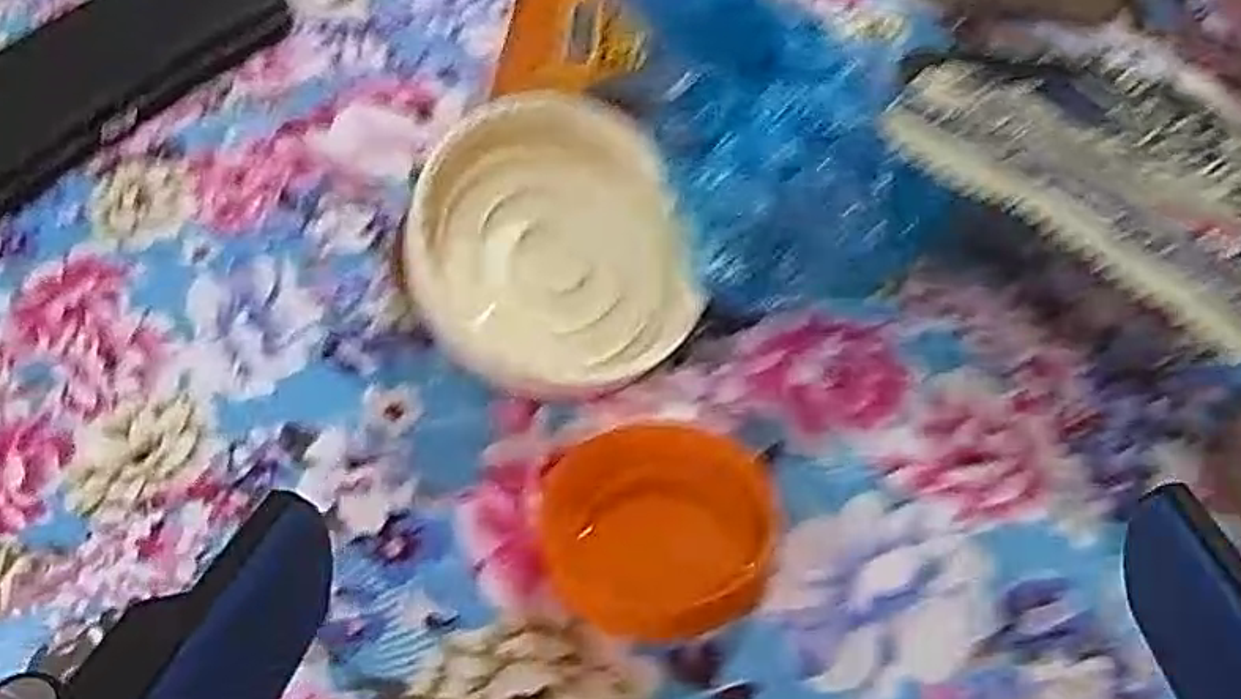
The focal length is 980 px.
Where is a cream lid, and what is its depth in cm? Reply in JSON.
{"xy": [551, 267], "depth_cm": 19.3}
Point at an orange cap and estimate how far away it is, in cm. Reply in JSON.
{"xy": [656, 523], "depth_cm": 15.9}
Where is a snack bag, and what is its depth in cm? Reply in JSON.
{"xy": [1103, 172], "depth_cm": 18.5}
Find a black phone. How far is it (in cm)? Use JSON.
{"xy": [70, 101], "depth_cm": 24.4}
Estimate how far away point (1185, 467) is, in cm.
17.3
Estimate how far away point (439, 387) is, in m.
0.189
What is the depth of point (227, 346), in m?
0.194
